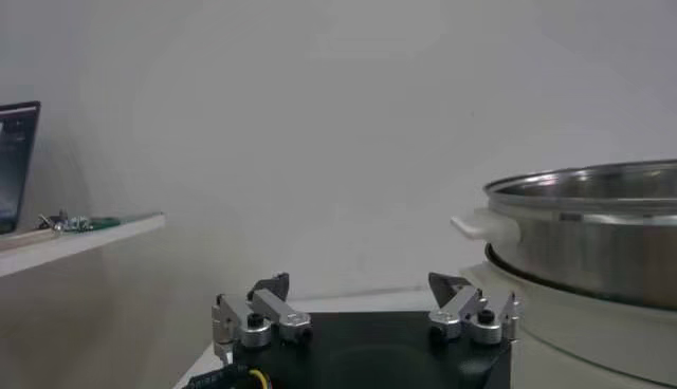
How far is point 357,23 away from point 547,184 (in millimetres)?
419

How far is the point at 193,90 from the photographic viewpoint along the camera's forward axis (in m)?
0.66

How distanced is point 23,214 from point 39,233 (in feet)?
1.24

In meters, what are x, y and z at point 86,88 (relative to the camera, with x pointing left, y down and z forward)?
(0.502, -0.215, 0.675)

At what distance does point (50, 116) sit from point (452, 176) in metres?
0.80

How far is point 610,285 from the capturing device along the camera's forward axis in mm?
238

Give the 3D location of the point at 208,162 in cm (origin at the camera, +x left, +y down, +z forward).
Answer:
(26.0, -6.9, 67.8)

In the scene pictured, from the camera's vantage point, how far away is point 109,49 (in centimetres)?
66.0

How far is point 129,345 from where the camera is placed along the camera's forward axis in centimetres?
74.8

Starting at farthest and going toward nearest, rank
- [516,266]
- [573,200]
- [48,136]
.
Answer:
1. [48,136]
2. [516,266]
3. [573,200]

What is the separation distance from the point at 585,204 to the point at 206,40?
2.154 feet

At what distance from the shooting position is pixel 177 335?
29.04 inches

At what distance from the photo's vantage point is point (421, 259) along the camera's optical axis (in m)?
0.67

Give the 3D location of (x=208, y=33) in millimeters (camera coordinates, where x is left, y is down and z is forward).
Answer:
(248, -306, 643)

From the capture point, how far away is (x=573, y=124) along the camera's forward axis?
615mm

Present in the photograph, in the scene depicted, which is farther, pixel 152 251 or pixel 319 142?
pixel 152 251

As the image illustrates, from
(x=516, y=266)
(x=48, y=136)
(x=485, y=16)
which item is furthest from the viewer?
(x=48, y=136)

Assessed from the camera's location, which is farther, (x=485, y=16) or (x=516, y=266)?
(x=485, y=16)

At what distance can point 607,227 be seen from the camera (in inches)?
9.11

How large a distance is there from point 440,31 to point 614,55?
0.30 metres

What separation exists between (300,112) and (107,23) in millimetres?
407

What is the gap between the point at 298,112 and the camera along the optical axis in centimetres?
65.1

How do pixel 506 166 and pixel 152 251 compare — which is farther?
pixel 152 251
